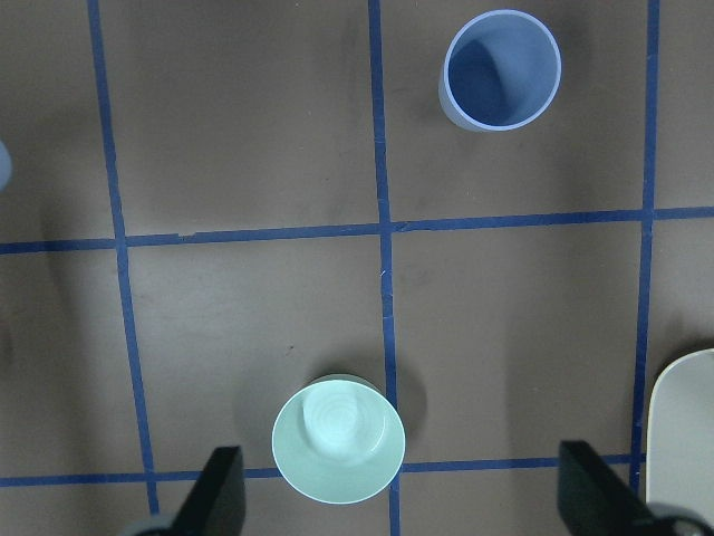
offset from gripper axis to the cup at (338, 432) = Left 4 centimetres / down 14 centimetres
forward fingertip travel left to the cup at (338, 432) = 33 centimetres
